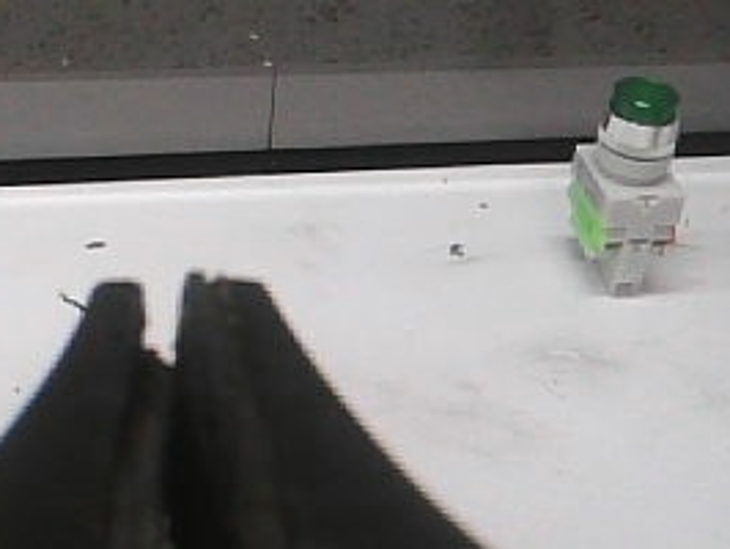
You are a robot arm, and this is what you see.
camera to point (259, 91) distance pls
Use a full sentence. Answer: The range from the camera to point (259, 91) is 0.563 m.
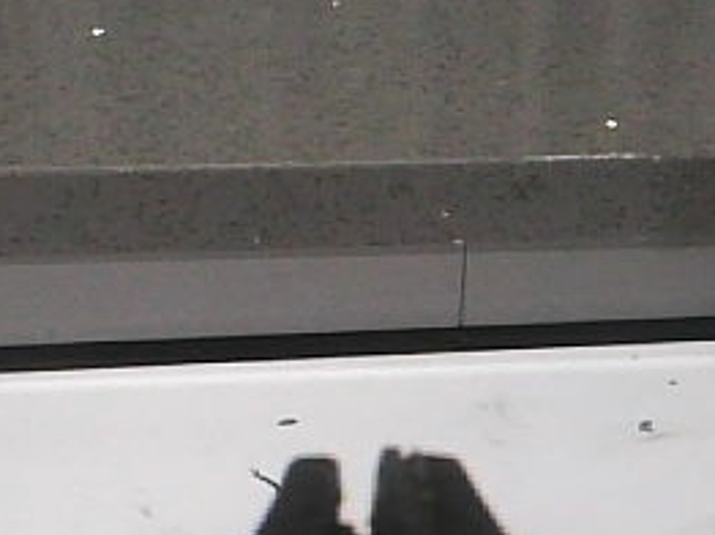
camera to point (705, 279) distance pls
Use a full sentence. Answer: The range from the camera to point (705, 279) is 0.582 m.
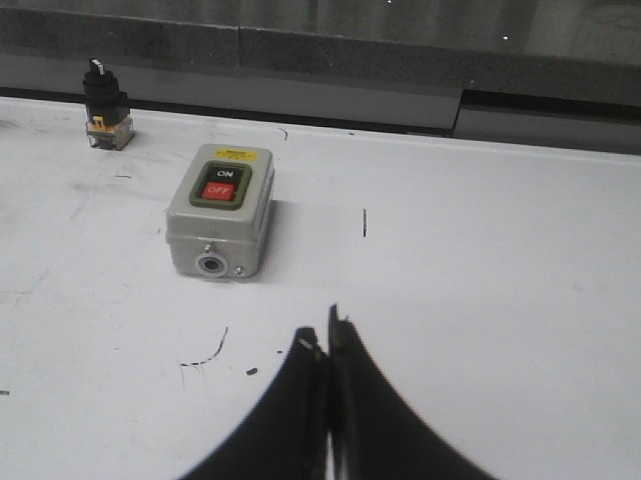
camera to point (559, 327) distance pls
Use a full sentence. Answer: The range from the camera to point (559, 327) is 0.318 m.
